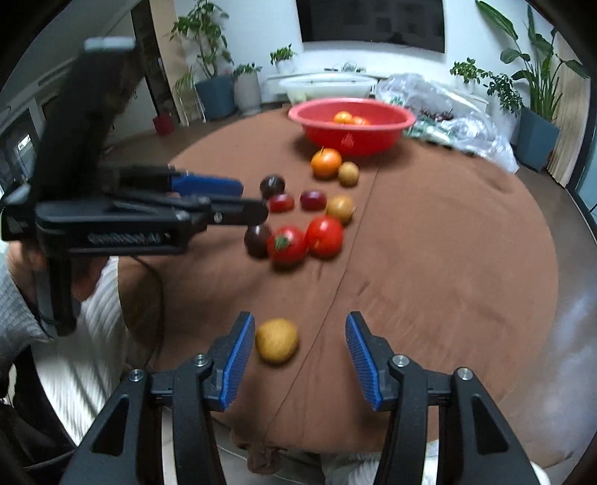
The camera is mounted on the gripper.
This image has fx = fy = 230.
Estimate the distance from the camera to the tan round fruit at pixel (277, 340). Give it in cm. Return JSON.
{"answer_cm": 12.9}
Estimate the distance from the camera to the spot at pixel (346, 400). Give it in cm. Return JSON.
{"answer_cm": 11.8}
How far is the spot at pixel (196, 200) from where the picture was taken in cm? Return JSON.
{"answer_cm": 11.1}
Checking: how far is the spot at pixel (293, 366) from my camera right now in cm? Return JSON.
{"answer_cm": 13.6}
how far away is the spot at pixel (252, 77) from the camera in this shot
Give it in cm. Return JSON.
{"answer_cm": 182.6}
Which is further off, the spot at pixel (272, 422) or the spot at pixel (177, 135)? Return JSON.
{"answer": "spot at pixel (177, 135)"}
